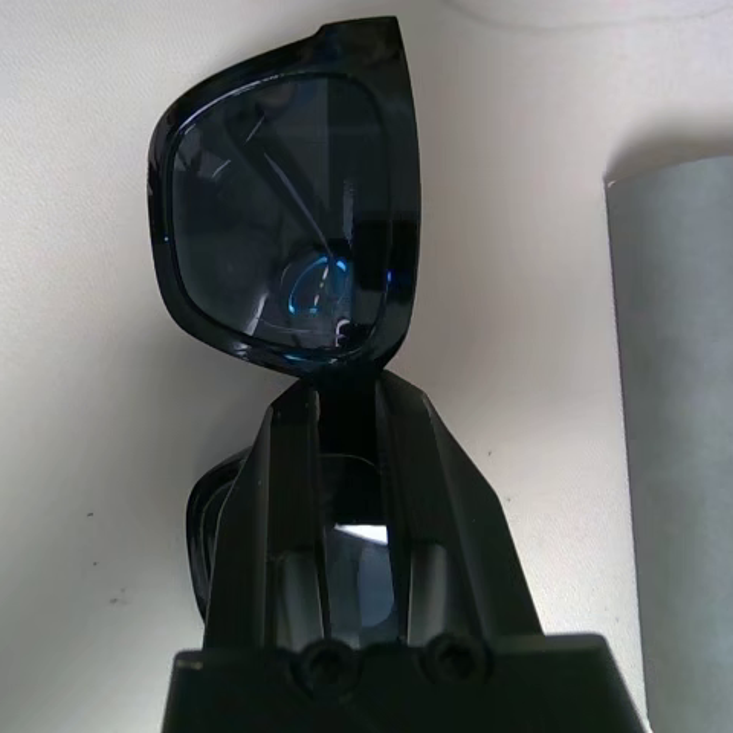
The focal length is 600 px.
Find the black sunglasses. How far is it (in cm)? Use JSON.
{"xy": [281, 229], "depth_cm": 11.9}
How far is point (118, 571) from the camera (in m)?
0.137
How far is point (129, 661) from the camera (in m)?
0.138
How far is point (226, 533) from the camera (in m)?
0.087
